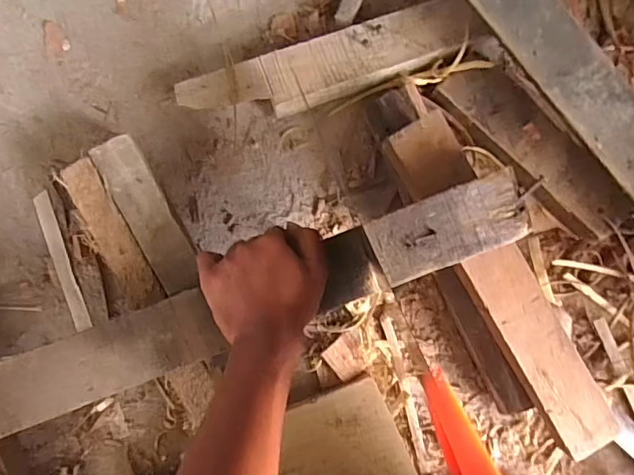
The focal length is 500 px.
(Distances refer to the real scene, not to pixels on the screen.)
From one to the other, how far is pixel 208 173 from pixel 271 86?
0.117m

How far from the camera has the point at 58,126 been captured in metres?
0.539

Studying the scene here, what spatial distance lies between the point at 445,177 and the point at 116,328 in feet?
1.116

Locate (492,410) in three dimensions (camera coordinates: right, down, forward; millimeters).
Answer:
(199, 198, 576)

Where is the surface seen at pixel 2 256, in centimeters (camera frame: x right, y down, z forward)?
(-33.9, 2.0, 52.9)

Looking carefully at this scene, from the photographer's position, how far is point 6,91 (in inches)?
21.18

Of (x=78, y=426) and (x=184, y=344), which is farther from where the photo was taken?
(x=78, y=426)

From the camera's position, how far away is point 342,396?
54.0 cm

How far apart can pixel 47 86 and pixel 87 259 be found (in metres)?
0.196

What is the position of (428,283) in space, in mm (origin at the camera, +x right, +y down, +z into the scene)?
(125, 52, 569)

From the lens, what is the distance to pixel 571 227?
21.86 inches

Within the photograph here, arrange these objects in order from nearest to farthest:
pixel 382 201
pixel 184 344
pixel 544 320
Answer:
pixel 184 344 → pixel 544 320 → pixel 382 201

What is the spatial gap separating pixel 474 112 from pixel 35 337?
0.528 m

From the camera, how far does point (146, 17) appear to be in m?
0.554

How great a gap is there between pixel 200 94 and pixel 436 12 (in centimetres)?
26.2

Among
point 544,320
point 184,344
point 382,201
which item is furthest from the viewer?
point 382,201

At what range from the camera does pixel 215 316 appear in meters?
0.428

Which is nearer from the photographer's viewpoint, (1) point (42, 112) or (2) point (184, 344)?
(2) point (184, 344)

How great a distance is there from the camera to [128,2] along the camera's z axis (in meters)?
0.552

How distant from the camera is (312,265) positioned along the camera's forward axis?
0.425m

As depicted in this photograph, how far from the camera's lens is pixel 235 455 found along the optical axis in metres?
0.282

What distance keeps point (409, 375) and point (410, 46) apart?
356 millimetres

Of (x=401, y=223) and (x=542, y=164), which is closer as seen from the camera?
(x=401, y=223)
